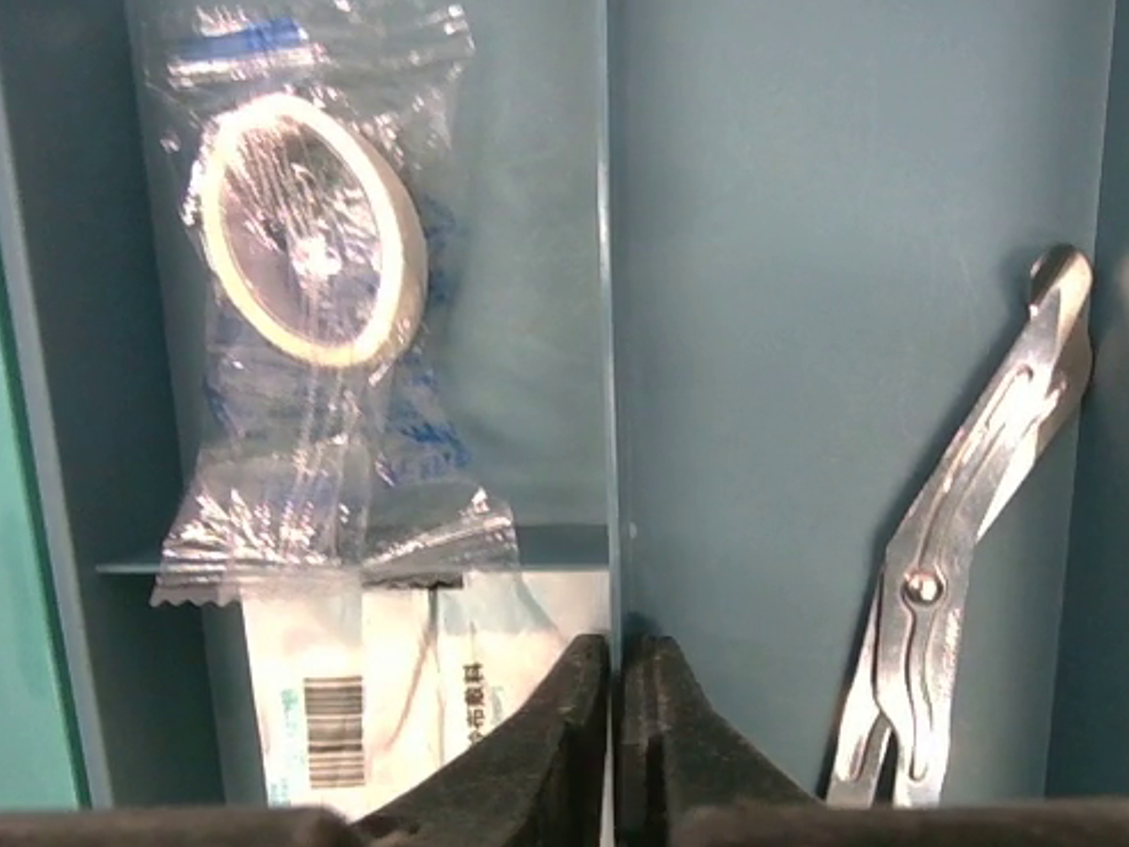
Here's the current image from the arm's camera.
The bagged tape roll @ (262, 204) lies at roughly 12.7 centimetres from the camera.
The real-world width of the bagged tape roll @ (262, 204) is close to 3.0 centimetres.
